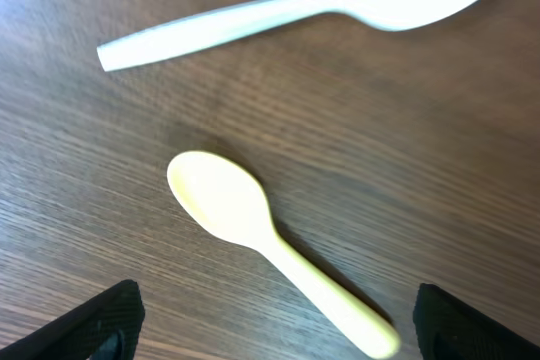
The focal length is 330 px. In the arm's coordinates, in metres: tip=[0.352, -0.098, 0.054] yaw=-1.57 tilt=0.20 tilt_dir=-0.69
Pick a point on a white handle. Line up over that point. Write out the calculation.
White handle: at (371, 333)
Going straight down, the gripper lands at: (262, 219)
Error right in the picture ≈ 0.060 m
Error up in the picture ≈ -0.070 m
Picture right, in the arm's axes = (cos(yaw), sin(yaw)) = (cos(-1.57), sin(-1.57)) = (0.001, -1.000)
Picture up, in the arm's axes = (-sin(yaw), cos(yaw)) = (1.000, 0.001)
Move = error right × picture right + error up × picture up = 0.060 × (0.001, -1.000) + (-0.070) × (1.000, 0.001) = (-0.070, -0.060) m
New position = tip + move = (0.352, -0.098) + (-0.070, -0.060) = (0.282, -0.158) m
Distance to move = √((-0.070)² + (-0.060)²) = 0.092 m
Lined up before moving (within 0.02 m)? 0.092 ≥ 0.02, so no
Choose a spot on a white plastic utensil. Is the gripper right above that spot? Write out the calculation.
White plastic utensil: at (219, 194)
Going straight down, the gripper lands at: (262, 219)
Error right in the picture ≈ -0.019 m
Error up in the picture ≈ 0.013 m
Picture right, in the arm's axes = (cos(yaw), sin(yaw)) = (cos(-1.57), sin(-1.57)) = (0.001, -1.000)
Picture up, in the arm's axes = (-sin(yaw), cos(yaw)) = (1.000, 0.001)
Move = error right × picture right + error up × picture up = -0.019 × (0.001, -1.000) + 0.013 × (1.000, 0.001) = (0.013, 0.019) m
New position = tip + move = (0.352, -0.098) + (0.013, 0.019) = (0.365, -0.079) m
Distance to move = √(0.013² + 0.019²) = 0.023 m
Lined up (within 0.02 m)? 0.023 ≥ 0.02, so no
